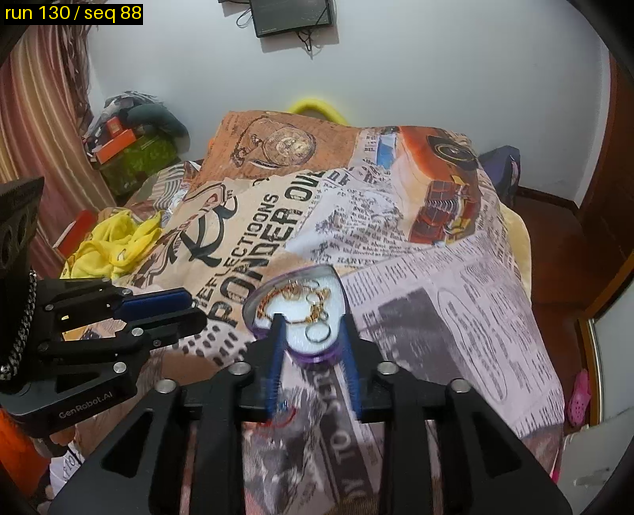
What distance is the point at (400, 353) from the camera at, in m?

It's roughly 0.192 metres from the lens.

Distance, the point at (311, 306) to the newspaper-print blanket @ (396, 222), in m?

That's roughly 0.172 metres.

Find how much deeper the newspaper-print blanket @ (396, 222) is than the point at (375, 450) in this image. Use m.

0.175 metres more distance.

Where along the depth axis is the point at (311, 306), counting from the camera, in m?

Around 0.224 metres.

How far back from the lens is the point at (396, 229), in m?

That's 0.312 metres.

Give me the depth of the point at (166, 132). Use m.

I'd estimate 1.297 metres.

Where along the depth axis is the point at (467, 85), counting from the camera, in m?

Around 0.824 metres.

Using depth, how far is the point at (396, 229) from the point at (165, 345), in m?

I get 0.293 metres.

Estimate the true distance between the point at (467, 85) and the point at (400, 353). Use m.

Roughly 1.406 metres.

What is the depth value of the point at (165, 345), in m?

About 0.118 metres from the camera.

